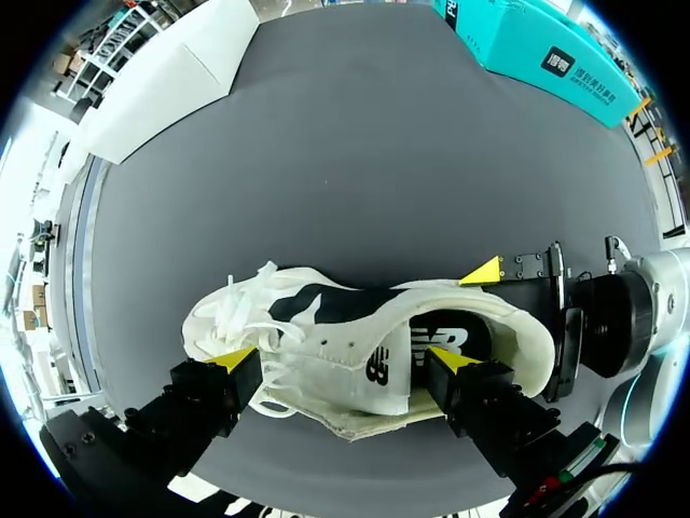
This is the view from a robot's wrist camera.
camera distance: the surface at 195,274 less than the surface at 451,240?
no
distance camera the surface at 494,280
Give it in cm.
14.8
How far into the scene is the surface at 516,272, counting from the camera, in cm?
14.2
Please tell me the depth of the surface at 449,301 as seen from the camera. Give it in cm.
11.8
